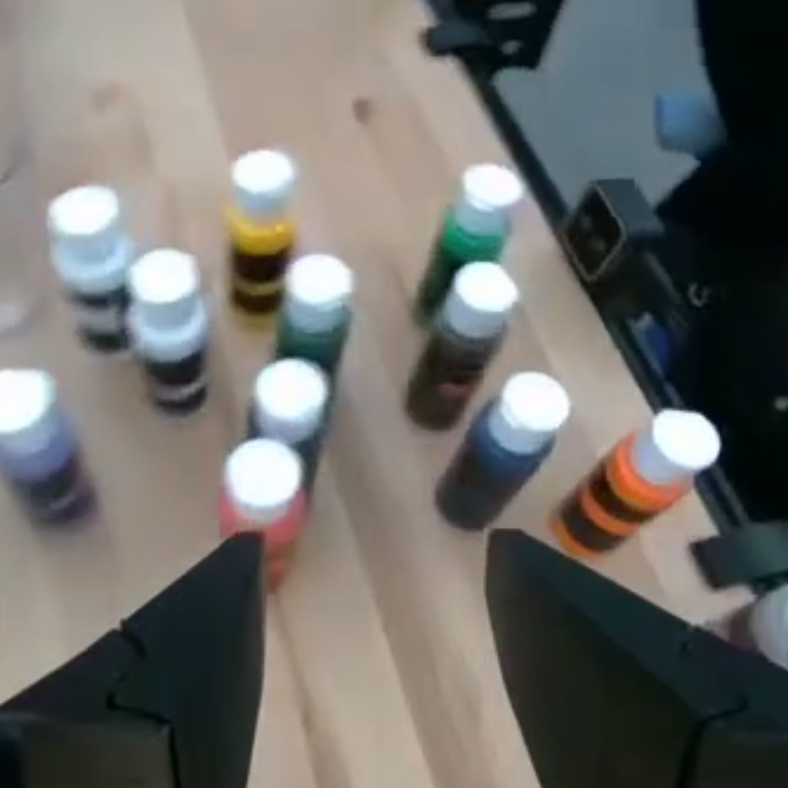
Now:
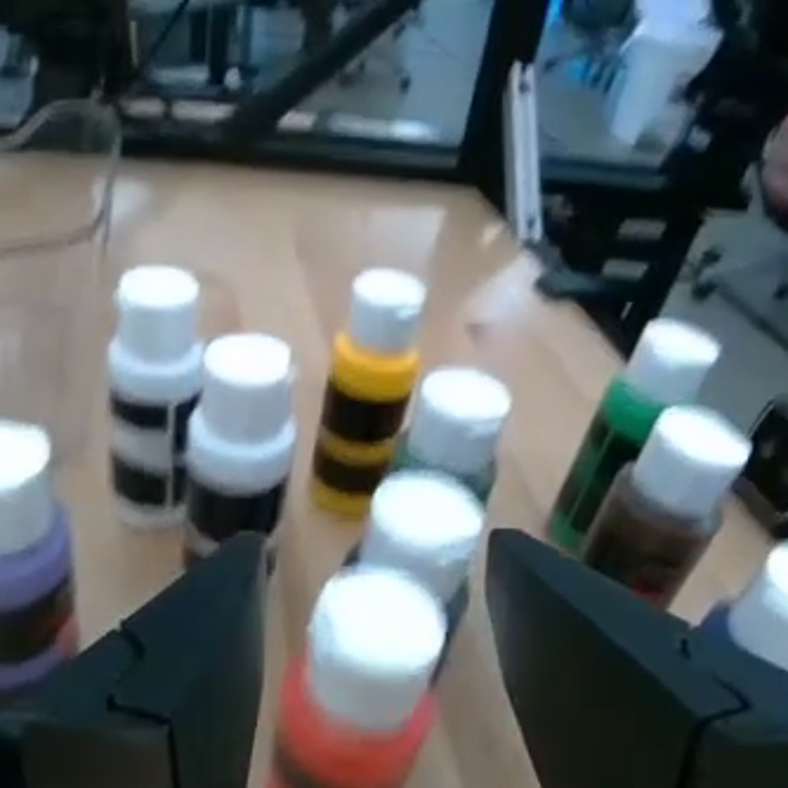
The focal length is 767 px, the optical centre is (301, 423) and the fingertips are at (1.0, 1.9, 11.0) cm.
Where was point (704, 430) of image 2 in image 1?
[491, 282]
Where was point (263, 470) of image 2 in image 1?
[185, 345]
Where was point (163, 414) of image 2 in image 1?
[106, 298]
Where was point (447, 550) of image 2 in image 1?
[303, 417]
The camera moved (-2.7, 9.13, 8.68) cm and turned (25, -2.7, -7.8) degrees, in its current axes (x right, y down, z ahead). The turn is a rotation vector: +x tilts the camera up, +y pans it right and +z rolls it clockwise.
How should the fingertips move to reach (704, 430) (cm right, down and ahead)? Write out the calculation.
In image 1: (491, 282)
Lens distortion: small
Without the rotation = (491, 282) rotated by (-25, 2.7, 7.8) degrees = (530, 653)
Parallax in y = 653 − 430 = 223 px
Pixels from centre = 653 − 423 = 230 px
Depth = (focal length × move down − pixels from centre × move ahead) / parallax = (767 × 9.13 − 230 × 8.68) / 223 = (7002.71 − 1996.4) / 223 = 5006.31 / 223 = 22.4 cm
Right of the camera = (x − centre x) × depth / focal length = (704 − 301) × 22.4 / 767 = 11.8 cm
Down from the camera = (y − centre y) × depth / focal length = (430 − 423) × 22.4 / 767 = 0.2 cm
From the fingertips = (right, down, depth) − fingertips = (11.8, 0.2, 22.4) − (1.0, 1.9, 11.0) = (10.8, -1.7, 11.4) cm
Between the fingers? no
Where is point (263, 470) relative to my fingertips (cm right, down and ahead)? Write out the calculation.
In image 1: (185, 345)
Lens distortion: small
Without the rotation = (185, 345) rotated by (-25, 2.7, 7.8) degrees = (206, 675)
Parallax in y = 675 − 470 = 205 px
Pixels from centre = 675 − 423 = 252 px
Depth = (focal length × move down − pixels from centre × move ahead) / parallax = (767 × 9.13 − 252 × 8.68) / 205 = (7002.71 − 2187.36) / 205 = 4815.35 / 205 = 23.5 cm
Right of the camera = (x − centre x) × depth / focal length = (263 − 301) × 23.5 / 767 = -1.2 cm
Down from the camera = (y − centre y) × depth / focal length = (470 − 423) × 23.5 / 767 = 1.4 cm
From the fingertips = (right, down, depth) − fingertips = (-1.2, 1.4, 23.5) − (1.0, 1.9, 11.0) = (-2.2, -0.5, 12.5) cm
Between the fingers? no
